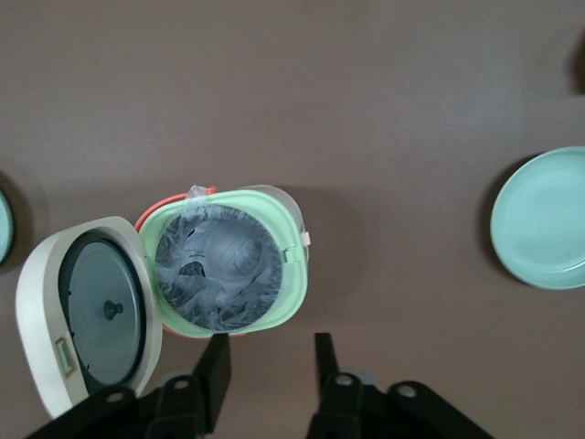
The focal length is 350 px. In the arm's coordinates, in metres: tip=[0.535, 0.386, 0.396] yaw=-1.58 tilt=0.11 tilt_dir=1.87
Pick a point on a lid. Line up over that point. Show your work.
Lid: pixel (87, 311)
Where the gripper would land: (318, 212)
Gap right in the picture ≈ -0.184 m
Gap up in the picture ≈ -0.044 m
Picture right, in the arm's axes = (cos(yaw), sin(yaw)) = (cos(-1.58), sin(-1.58)) = (-0.009, -1.000)
Picture up, in the arm's axes = (-sin(yaw), cos(yaw)) = (1.000, -0.009)
Move = gap right × picture right + gap up × picture up = -0.184 × (-0.009, -1.000) + (-0.044) × (1.000, -0.009) = (-0.042, 0.184) m
Target = tip + move = (0.535, 0.386) + (-0.042, 0.184) = (0.493, 0.570) m
Length of the move = √((-0.042)² + 0.184²) = 0.189 m
Lined up already (within 0.02 m)? 0.189 ≥ 0.02, so no
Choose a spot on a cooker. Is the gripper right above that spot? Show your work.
Cooker: pixel (223, 269)
Where the gripper would land: (318, 212)
Gap right in the picture ≈ -0.092 m
Gap up in the picture ≈ -0.033 m
Picture right, in the arm's axes = (cos(yaw), sin(yaw)) = (cos(-1.58), sin(-1.58)) = (-0.009, -1.000)
Picture up, in the arm's axes = (-sin(yaw), cos(yaw)) = (1.000, -0.009)
Move = gap right × picture right + gap up × picture up = -0.092 × (-0.009, -1.000) + (-0.033) × (1.000, -0.009) = (-0.032, 0.092) m
Target = tip + move = (0.535, 0.386) + (-0.032, 0.092) = (0.503, 0.478) m
Length of the move = √((-0.032)² + 0.092²) = 0.097 m
Lined up (within 0.02 m)? 0.097 ≥ 0.02, so no
